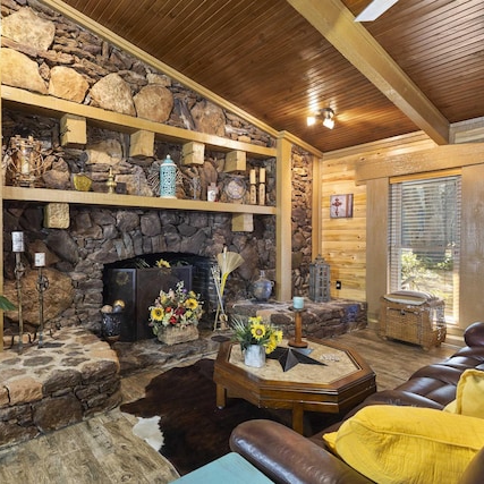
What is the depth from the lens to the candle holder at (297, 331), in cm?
258.8
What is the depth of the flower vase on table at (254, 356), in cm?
223.0
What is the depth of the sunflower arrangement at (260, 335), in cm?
224.6
